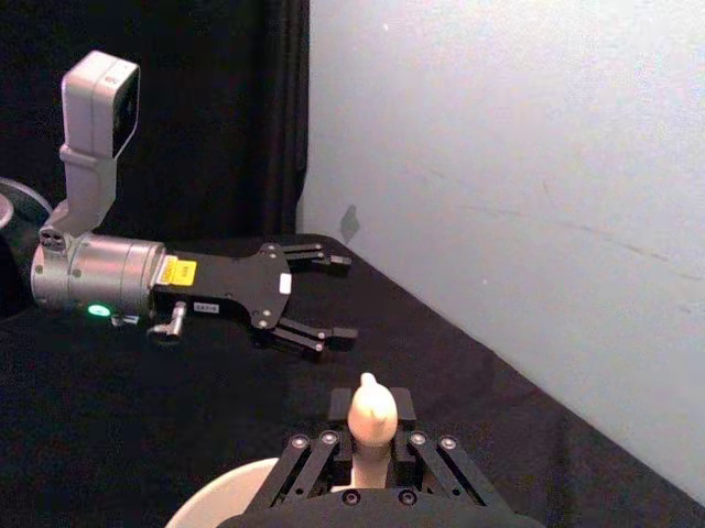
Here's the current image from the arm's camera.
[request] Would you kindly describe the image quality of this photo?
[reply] The image is somewhat soft and grainy, with very dark areas beside a bright wall.
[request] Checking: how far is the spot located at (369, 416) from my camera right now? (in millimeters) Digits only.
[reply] 136
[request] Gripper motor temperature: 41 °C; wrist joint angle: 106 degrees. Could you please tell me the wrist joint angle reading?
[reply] 106 degrees
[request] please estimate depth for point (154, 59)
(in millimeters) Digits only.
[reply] 763
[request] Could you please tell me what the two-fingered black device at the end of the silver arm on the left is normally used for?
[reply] Gripping and picking up objects
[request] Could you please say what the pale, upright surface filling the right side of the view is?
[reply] A wall or panel
